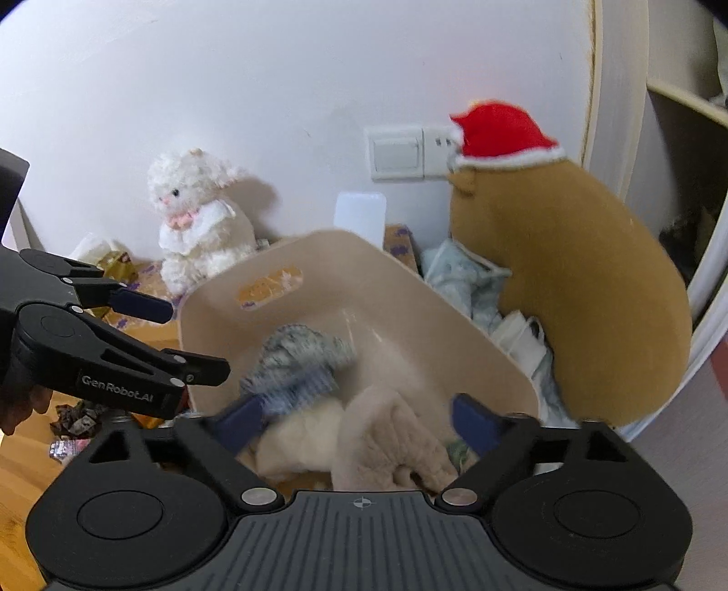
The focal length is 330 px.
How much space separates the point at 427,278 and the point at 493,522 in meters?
0.463

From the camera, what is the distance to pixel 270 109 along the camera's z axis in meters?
0.427

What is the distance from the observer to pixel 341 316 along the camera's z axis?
1.362 feet

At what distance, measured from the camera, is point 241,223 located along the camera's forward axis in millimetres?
487

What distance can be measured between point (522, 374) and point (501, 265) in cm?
23.1

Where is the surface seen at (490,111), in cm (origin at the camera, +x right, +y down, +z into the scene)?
(17.2, -27.7, 37.1)

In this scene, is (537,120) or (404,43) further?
(537,120)

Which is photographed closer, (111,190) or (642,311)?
(642,311)

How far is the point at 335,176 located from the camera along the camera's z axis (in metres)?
0.514

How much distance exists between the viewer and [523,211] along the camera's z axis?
355 millimetres

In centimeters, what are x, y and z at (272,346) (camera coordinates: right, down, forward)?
(-9.3, 2.9, 34.8)

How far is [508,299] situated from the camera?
0.413 m

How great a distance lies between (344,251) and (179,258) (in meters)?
0.281

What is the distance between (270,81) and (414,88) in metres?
0.210

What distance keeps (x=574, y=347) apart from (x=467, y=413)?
29.4 centimetres

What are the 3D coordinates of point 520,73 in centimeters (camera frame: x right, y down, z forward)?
(24.5, -37.6, 38.1)

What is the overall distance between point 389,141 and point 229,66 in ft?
0.899

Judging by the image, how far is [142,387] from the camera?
0.120 m

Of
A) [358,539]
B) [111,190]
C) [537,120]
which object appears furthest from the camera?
[111,190]

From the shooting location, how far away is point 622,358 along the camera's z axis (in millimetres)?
288

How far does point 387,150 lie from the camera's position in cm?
48.1

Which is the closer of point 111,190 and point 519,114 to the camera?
point 519,114

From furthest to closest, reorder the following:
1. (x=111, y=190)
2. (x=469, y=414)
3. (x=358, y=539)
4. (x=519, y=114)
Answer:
(x=111, y=190)
(x=519, y=114)
(x=469, y=414)
(x=358, y=539)
